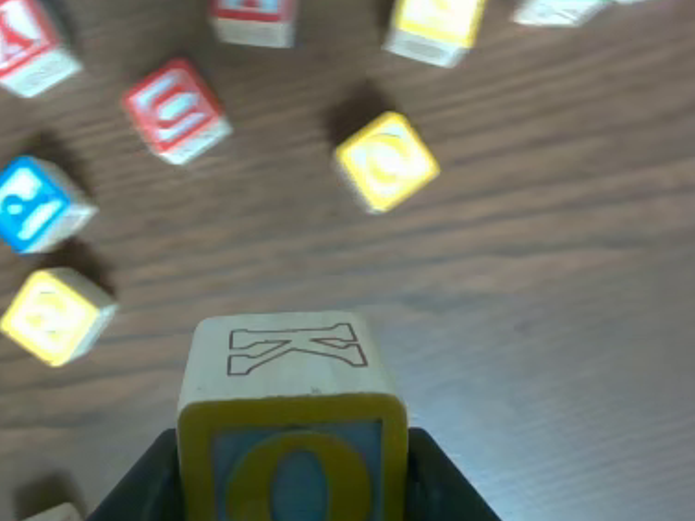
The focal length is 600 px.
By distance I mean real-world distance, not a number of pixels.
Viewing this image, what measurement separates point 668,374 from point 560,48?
0.504 ft

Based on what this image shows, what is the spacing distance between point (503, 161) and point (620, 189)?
5.3 cm

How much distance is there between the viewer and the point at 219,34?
0.870ft

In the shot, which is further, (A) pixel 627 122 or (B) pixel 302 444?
(A) pixel 627 122

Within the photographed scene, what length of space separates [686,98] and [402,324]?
16.2 centimetres

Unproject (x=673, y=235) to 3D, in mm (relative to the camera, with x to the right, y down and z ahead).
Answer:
(144, -11, 284)

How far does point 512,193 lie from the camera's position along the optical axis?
0.912 ft

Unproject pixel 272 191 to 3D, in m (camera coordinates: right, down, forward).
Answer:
(-0.034, -0.031, 0.269)

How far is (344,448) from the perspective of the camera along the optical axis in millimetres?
78

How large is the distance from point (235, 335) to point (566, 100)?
0.762 ft

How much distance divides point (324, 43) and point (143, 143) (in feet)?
0.306

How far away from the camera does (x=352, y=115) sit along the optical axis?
0.889 ft

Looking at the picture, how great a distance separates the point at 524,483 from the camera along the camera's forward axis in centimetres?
28.2

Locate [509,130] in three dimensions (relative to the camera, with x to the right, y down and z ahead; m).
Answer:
(0.071, -0.058, 0.277)

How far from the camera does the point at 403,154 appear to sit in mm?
243

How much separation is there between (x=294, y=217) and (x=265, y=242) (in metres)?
0.018

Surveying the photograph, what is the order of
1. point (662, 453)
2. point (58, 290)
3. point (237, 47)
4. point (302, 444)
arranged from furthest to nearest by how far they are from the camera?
1. point (662, 453)
2. point (237, 47)
3. point (58, 290)
4. point (302, 444)

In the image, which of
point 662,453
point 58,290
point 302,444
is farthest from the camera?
point 662,453

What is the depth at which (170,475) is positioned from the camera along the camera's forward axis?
7.9 centimetres

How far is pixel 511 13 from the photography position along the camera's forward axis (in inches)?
10.84

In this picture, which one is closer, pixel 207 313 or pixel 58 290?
pixel 58 290

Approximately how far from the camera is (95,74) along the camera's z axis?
26.1 centimetres
